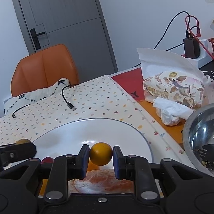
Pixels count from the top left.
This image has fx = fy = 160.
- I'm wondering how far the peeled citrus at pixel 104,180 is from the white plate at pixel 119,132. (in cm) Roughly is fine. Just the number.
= 10
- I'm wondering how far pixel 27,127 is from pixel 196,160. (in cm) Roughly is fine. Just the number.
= 40
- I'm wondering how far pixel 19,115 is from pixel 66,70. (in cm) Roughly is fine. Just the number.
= 44
